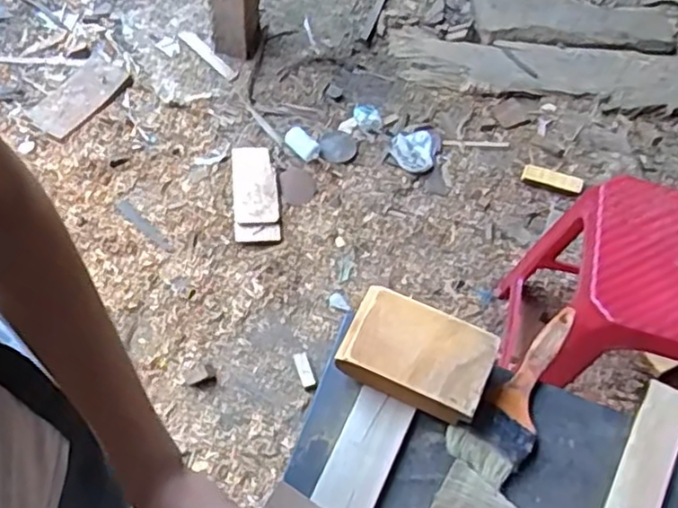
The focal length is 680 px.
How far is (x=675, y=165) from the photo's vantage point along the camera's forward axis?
1.745 m

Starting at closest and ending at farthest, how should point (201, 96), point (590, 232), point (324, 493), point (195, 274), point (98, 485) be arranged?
point (324, 493), point (98, 485), point (590, 232), point (195, 274), point (201, 96)

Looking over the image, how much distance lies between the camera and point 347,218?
1.566 metres

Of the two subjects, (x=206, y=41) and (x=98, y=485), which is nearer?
(x=98, y=485)

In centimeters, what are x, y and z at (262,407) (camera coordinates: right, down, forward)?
(-15.5, 29.6, 133.6)

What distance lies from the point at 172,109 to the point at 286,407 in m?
0.821

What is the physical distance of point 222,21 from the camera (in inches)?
66.42

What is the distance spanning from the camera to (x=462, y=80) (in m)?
1.793

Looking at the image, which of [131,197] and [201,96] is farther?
[201,96]

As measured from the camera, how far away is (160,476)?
0.469 meters

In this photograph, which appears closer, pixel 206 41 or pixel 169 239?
pixel 169 239

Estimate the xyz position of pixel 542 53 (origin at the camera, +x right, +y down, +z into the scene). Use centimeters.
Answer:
(54.1, -54.7, 187.1)

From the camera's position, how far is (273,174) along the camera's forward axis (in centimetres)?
159.5

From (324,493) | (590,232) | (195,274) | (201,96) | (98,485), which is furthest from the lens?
(201,96)

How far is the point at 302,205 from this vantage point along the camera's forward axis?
61.36 inches

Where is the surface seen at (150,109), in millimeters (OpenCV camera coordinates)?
(-495, -376, 1695)

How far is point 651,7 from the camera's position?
203.6cm

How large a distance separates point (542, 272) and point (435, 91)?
552 millimetres

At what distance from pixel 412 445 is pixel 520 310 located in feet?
3.062

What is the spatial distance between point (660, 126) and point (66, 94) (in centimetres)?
151.6

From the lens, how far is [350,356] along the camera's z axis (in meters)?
0.557

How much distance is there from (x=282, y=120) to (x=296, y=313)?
0.527 metres

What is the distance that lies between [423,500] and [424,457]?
32 millimetres
